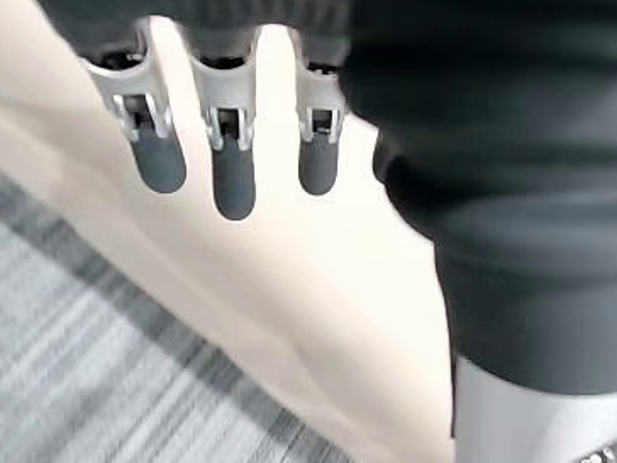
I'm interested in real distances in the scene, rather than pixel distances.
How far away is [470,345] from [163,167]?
0.119 metres

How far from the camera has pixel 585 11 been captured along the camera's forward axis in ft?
0.155

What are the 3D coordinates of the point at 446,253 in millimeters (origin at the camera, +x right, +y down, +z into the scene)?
(19, 3, 69)

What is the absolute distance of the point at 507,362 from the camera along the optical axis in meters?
0.071

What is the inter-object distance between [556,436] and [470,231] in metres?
0.038

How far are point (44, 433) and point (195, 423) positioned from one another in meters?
0.160

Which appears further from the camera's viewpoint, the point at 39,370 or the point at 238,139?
the point at 39,370

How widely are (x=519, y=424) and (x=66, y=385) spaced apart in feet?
1.873

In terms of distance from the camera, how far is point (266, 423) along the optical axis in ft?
2.106

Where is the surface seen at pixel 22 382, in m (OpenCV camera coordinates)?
(-0.298, 0.158, 0.527)

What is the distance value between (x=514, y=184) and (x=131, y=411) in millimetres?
596

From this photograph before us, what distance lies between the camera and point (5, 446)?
50.5 cm

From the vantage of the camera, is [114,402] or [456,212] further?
[114,402]

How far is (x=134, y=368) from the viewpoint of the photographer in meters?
0.582

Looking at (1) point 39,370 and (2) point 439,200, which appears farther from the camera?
(1) point 39,370

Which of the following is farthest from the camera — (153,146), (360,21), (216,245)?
(216,245)

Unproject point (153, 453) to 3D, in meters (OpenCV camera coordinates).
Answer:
(-0.180, 0.256, 0.568)

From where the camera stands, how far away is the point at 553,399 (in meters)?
0.071

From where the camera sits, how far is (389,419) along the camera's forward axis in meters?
0.386

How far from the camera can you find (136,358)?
23.05 inches

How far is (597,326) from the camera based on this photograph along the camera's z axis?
0.063 m

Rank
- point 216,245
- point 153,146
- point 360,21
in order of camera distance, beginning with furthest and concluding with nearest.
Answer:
point 216,245 → point 153,146 → point 360,21
